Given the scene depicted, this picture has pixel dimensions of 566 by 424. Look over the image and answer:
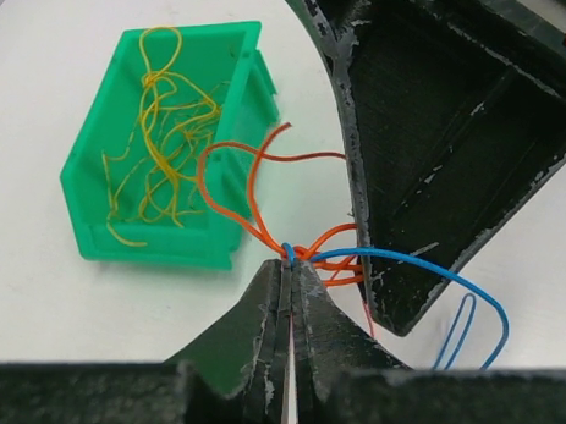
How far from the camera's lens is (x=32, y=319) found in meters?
0.414

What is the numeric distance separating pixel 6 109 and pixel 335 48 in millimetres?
517

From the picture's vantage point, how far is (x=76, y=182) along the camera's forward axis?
373mm

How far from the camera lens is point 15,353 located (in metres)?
0.404

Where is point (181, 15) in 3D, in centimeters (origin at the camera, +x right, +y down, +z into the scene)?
(-10.4, -20.3, 54.8)

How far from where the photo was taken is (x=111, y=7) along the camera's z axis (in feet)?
1.924

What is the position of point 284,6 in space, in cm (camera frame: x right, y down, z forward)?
(0.2, -19.9, 51.2)

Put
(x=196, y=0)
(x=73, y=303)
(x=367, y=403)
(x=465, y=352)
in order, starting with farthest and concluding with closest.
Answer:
(x=196, y=0) → (x=73, y=303) → (x=465, y=352) → (x=367, y=403)

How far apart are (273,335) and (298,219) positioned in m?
0.303

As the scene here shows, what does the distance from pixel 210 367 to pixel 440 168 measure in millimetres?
91

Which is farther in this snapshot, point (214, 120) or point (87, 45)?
point (87, 45)

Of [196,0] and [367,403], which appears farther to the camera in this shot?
[196,0]

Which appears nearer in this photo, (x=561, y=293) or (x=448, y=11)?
(x=448, y=11)

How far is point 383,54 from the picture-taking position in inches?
5.44

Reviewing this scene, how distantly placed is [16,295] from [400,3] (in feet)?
1.328

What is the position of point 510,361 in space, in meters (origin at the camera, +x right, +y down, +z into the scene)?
(0.135, 0.088, 0.310)

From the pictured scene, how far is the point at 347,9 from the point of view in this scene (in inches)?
5.07

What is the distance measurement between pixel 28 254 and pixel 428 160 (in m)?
0.397

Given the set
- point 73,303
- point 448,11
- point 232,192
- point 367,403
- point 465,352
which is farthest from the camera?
point 73,303

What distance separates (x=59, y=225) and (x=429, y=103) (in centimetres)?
39.0

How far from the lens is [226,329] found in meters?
0.094

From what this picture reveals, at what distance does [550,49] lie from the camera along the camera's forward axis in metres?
0.112

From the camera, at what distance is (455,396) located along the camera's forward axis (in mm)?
33
